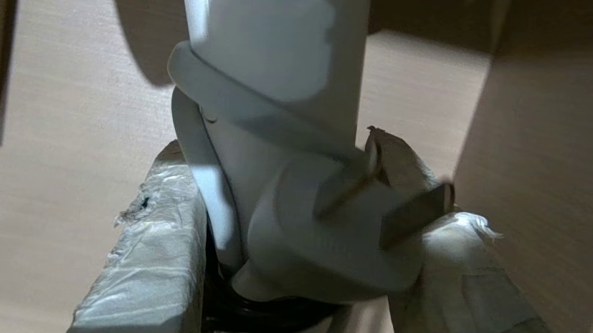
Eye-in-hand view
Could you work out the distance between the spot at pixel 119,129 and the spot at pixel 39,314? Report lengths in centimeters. 12.0 cm
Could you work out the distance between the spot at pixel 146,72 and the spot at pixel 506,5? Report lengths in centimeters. 18.5 cm
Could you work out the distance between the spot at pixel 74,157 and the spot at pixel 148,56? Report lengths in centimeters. 6.8 cm
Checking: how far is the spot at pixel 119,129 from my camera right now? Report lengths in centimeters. 24.2 cm
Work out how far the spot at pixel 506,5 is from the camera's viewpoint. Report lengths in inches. 9.2 in
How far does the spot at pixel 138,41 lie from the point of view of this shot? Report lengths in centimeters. 23.7 cm
